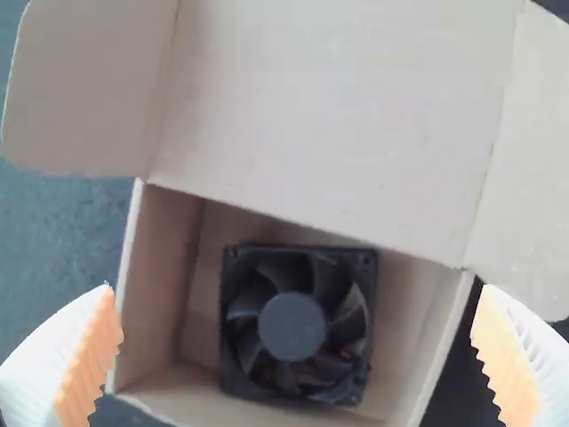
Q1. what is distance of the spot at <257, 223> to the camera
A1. Estimated at 323mm.

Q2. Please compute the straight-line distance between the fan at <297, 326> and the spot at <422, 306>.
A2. Around 82mm, point to point.

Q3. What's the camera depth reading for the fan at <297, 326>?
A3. Roughly 289mm from the viewpoint.

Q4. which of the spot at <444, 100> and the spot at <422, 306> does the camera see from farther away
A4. The spot at <422, 306> lies farther out.

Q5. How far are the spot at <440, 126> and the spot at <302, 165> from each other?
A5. That's roughly 64mm.

